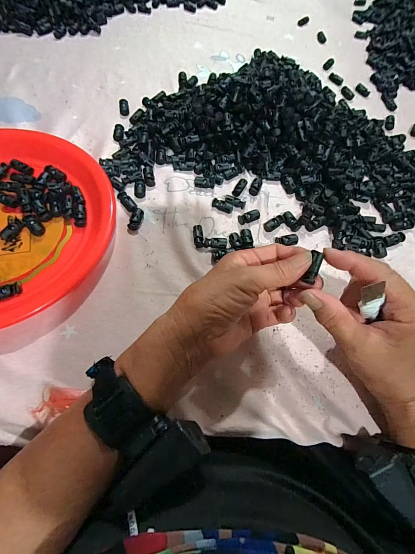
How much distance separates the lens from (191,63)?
487 mm

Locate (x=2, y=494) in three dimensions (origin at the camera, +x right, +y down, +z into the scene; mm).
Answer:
(-134, 143, 190)

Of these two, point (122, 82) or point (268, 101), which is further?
point (122, 82)

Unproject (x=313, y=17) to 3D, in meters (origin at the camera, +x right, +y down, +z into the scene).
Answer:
(0.225, -0.547, 0.578)

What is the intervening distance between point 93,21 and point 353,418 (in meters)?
0.720

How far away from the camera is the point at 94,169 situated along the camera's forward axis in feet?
1.140

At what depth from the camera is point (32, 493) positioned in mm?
188

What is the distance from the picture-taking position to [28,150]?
35.2cm

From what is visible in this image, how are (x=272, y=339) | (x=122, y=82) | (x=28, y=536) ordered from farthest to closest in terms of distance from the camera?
(x=122, y=82) > (x=272, y=339) > (x=28, y=536)

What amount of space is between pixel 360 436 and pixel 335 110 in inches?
16.30

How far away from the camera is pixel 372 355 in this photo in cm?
21.4

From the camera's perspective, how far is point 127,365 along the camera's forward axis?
0.212 meters

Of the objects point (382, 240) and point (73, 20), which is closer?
point (382, 240)

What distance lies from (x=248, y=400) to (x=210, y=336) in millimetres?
93

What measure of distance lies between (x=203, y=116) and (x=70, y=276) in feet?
0.892

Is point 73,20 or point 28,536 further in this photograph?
point 73,20

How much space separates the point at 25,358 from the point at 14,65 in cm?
47.2

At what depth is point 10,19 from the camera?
476 millimetres

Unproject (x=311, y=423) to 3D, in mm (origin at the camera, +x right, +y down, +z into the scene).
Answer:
(95, 134, 257)

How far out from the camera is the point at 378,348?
0.701 feet

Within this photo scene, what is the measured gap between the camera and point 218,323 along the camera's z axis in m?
0.213

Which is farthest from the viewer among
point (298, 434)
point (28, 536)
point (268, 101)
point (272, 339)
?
point (268, 101)

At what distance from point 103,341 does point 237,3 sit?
0.731 m
